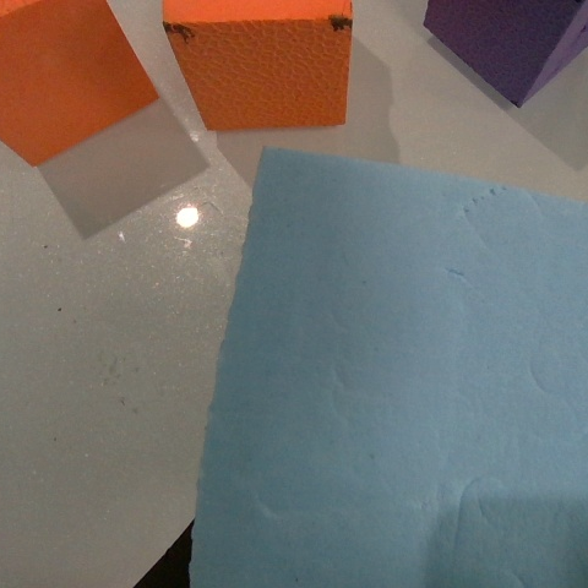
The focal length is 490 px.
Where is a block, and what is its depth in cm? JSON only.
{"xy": [263, 64], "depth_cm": 16.8}
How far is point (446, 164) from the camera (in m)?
0.211
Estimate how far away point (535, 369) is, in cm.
6.4
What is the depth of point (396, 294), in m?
0.065
